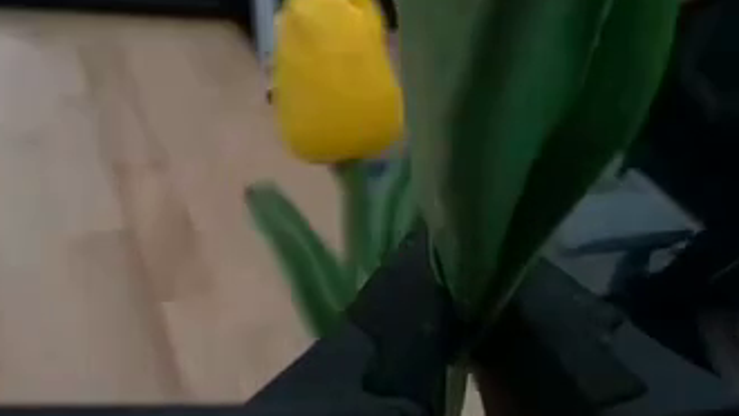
Camera-to-point at <435, 166> range? Reply in plain English.
By my estimate, the point at <435, 166> is 8.3 cm from the camera.

What's the distance from my viewpoint to the point at <23, 341>? Reply in plain English.
Measured from the camera, the point at <23, 341> is 46.4 cm away.

Looking at this photo, what's the depth of the point at <57, 197>? Reply in plain English.
The camera sees the point at <57, 197> at a depth of 56.4 cm.

